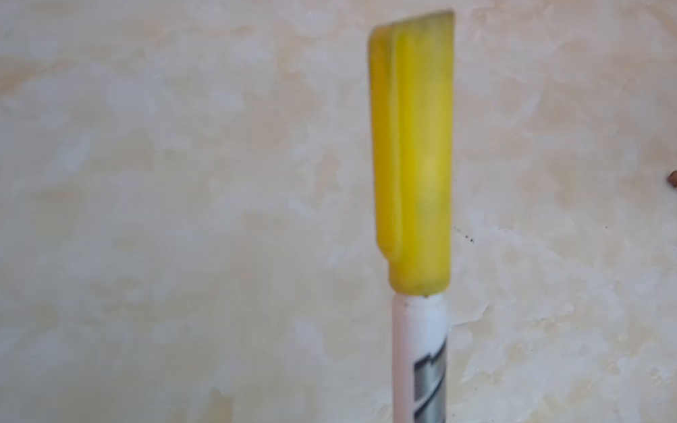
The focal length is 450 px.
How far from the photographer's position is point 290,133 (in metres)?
0.29

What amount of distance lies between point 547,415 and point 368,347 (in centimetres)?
10.4

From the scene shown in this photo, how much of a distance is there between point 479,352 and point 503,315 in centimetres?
2.6

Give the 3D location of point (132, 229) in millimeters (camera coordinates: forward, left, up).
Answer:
(250, 100, -10)

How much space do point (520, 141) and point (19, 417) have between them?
30.2cm

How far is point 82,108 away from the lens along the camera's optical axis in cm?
28.0

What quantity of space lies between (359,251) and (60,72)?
0.19 metres

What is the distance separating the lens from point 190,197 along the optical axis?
26.1 centimetres

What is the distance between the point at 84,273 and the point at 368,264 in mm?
136

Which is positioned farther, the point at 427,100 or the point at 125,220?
the point at 125,220

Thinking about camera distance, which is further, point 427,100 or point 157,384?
point 157,384

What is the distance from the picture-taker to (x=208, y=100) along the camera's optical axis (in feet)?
0.95

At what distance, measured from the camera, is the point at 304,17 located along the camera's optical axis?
0.33 meters

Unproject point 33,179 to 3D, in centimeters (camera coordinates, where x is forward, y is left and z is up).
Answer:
(25.8, 14.8, 1.2)

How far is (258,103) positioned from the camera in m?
0.29

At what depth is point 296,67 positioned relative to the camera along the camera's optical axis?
0.31 meters

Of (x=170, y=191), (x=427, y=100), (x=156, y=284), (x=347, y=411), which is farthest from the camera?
(x=170, y=191)

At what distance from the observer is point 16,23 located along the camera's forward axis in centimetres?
30.1

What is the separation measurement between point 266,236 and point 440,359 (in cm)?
18.6

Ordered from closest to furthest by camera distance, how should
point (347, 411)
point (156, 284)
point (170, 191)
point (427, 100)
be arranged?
point (427, 100)
point (347, 411)
point (156, 284)
point (170, 191)

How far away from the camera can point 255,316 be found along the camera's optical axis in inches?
9.22

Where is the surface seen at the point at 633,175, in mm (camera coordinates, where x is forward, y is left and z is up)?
(299, -212, 24)
